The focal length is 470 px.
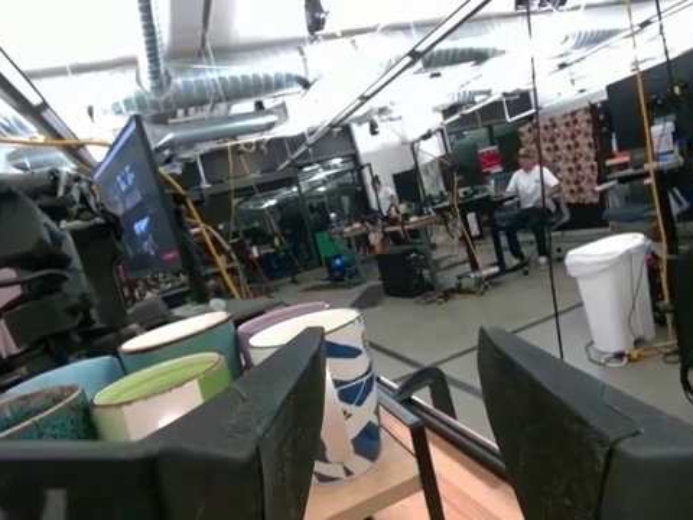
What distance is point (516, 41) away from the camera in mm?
5206

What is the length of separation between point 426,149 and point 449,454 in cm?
504.3

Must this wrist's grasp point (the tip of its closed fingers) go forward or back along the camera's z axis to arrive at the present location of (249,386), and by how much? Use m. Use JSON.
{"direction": "back", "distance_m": 0.034}

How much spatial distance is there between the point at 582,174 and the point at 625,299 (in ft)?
8.20

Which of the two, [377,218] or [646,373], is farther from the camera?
[377,218]

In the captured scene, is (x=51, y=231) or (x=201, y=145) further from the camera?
(x=201, y=145)

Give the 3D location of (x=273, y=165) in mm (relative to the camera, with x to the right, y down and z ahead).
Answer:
(-867, -1133, 5630)

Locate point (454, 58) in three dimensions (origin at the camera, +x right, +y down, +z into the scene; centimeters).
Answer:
(121.2, -226.0, 518.2)

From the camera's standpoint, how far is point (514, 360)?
0.272 feet

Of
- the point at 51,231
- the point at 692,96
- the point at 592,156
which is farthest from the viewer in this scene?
the point at 592,156

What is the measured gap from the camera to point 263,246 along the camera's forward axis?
556.9 cm

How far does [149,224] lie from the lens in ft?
3.96

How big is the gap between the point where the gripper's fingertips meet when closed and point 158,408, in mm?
228

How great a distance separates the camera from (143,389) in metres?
0.32

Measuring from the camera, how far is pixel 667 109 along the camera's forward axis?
91.15 inches

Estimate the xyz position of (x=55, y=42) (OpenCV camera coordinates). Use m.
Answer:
(-2.293, -1.716, 3.730)

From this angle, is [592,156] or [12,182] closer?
[12,182]

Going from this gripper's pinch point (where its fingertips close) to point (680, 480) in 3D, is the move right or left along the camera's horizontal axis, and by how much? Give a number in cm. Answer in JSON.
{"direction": "right", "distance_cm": 1.9}

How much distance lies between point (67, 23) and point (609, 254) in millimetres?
4080

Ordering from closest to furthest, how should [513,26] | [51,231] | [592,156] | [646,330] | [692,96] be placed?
[51,231]
[692,96]
[646,330]
[592,156]
[513,26]

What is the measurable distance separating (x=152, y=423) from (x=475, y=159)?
497.3cm

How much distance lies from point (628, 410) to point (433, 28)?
501.3 cm

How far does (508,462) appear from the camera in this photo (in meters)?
0.09

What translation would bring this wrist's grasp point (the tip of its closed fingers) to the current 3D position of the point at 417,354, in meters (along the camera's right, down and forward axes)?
(0.499, 0.656, 3.201)

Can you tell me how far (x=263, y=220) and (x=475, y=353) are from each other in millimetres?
3284

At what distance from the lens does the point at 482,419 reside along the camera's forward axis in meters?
2.21

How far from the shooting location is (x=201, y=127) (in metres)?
5.18
